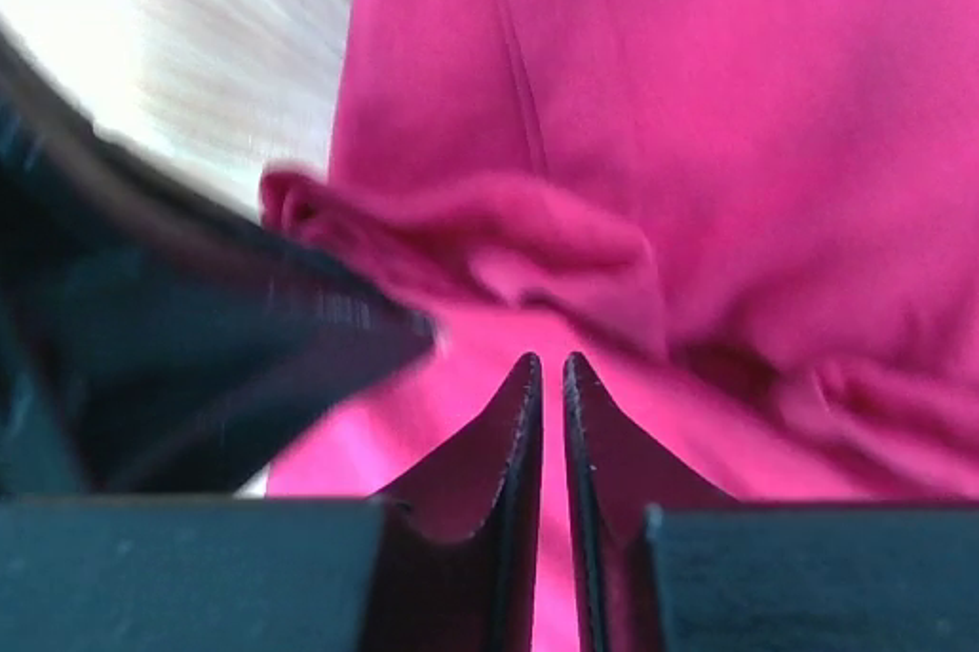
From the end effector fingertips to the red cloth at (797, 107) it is 7 centimeters.
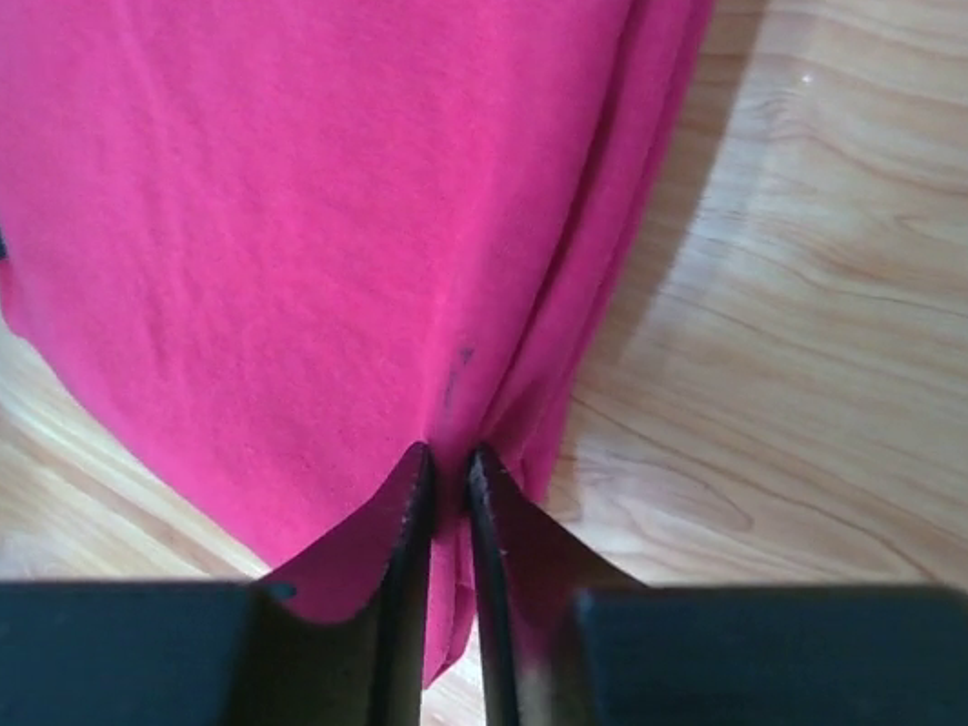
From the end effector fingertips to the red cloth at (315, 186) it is 7 centimeters.
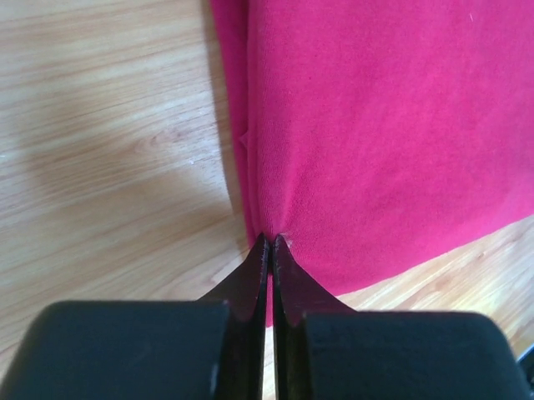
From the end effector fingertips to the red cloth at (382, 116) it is 8 centimeters.
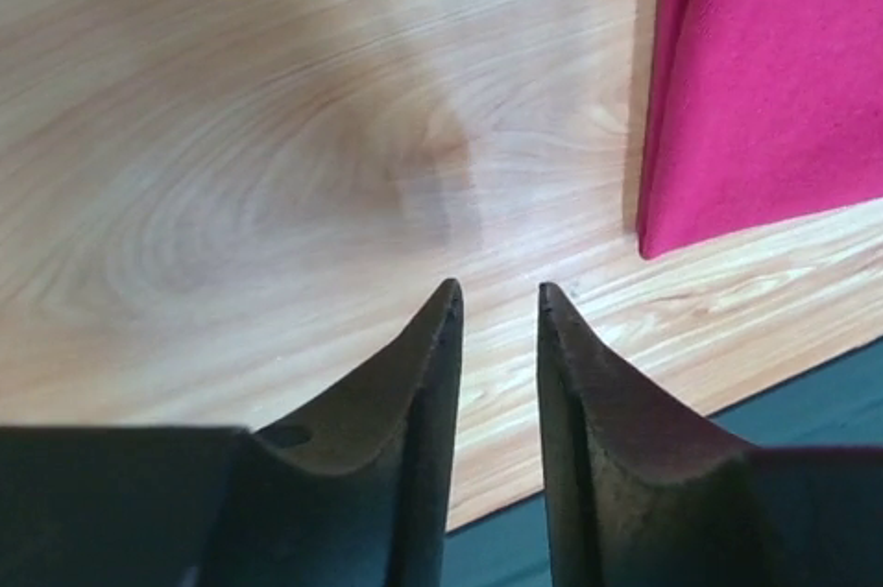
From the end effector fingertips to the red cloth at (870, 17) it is 10 centimeters.
